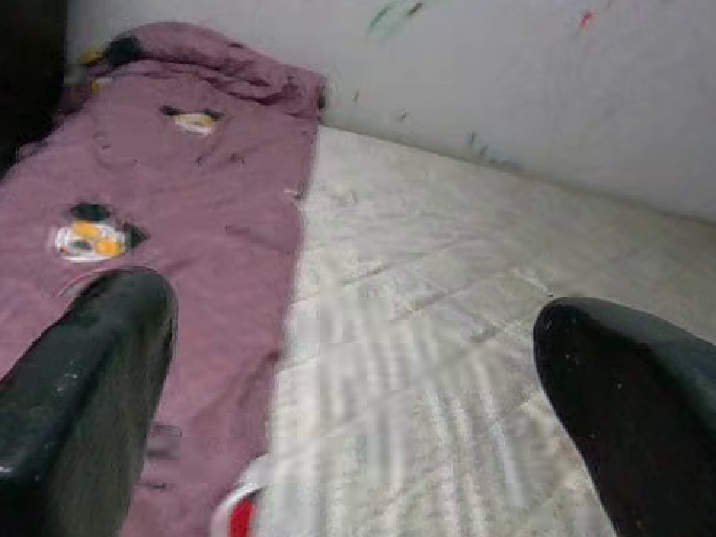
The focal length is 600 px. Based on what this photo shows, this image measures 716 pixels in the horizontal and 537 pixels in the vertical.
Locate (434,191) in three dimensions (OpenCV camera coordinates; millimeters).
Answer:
(156, -159, 1239)

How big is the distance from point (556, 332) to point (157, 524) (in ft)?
1.38

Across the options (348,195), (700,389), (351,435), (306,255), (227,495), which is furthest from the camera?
(348,195)

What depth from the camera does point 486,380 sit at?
74.7cm

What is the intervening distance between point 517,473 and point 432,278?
1.181 feet

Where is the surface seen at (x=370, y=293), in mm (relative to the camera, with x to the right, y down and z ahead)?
(16, 35, 837)

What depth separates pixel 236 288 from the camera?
28.13 inches

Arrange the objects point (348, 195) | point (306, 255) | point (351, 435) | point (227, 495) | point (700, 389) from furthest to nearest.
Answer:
point (348, 195)
point (306, 255)
point (351, 435)
point (227, 495)
point (700, 389)

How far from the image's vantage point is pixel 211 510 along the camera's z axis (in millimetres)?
459

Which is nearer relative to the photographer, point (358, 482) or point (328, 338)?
point (358, 482)

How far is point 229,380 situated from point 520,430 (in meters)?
0.34

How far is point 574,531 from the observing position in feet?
1.91

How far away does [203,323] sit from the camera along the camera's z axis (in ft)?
2.10

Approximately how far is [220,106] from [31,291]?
68.3 centimetres

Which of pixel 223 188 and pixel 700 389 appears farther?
pixel 223 188

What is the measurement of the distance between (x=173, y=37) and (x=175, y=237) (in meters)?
0.65

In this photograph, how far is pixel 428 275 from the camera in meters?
0.93

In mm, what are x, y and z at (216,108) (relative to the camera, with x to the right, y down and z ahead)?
(-285, -319, 1173)

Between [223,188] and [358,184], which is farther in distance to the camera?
[358,184]

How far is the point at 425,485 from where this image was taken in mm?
577

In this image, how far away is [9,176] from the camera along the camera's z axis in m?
0.80

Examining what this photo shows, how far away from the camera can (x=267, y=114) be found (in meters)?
1.23
